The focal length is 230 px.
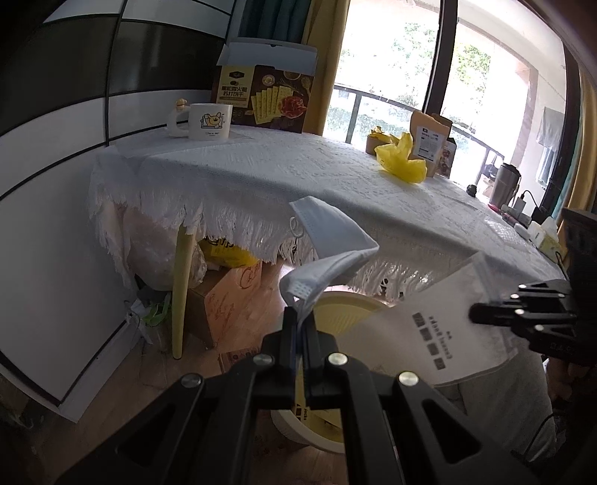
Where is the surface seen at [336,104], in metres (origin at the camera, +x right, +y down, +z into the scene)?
(0.441, -1.592, 2.021)

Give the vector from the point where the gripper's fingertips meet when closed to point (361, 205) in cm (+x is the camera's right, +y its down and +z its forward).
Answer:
(8.1, -9.6, 13.6)

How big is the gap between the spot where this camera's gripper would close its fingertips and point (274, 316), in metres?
0.909

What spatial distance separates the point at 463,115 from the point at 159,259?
2.843 metres

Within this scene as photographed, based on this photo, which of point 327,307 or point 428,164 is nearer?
point 327,307

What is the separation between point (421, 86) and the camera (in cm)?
162.0

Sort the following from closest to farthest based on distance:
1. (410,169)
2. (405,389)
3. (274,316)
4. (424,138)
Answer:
(405,389)
(410,169)
(424,138)
(274,316)

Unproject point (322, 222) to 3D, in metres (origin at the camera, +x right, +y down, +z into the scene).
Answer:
(0.021, -0.026, 0.177)

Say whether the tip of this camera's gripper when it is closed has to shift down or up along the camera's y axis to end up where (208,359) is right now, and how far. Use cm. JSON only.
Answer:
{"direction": "down", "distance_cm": 36.0}

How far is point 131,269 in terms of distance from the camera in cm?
57.2

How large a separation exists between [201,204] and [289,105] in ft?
1.781

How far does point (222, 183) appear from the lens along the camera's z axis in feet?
0.947

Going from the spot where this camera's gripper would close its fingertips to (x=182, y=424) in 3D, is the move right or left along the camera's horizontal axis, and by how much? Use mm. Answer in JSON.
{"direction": "left", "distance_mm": 31}

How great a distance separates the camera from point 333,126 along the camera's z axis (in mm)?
2172

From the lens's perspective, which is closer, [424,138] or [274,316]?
[424,138]

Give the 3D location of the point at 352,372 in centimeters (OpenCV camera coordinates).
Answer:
(2.0, 4.2, 7.2)

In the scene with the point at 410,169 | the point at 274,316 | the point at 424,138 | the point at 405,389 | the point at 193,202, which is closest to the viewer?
the point at 405,389

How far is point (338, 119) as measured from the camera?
2.104 metres

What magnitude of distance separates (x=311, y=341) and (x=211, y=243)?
0.674 metres

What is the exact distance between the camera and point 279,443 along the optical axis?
33.0cm

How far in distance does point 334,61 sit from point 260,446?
1111 mm

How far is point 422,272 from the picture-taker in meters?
0.279

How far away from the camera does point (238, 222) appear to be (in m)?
0.313

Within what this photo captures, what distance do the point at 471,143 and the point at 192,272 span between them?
275.1 cm

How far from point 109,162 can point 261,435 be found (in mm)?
607

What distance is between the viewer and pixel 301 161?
1.249 feet

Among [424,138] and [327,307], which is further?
[424,138]
